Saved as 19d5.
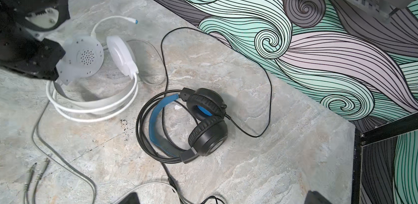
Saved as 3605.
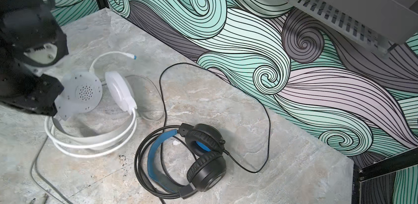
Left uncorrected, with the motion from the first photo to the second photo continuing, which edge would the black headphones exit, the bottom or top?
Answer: Bottom
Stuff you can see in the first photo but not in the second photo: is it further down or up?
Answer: Down
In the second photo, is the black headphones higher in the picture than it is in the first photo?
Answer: No
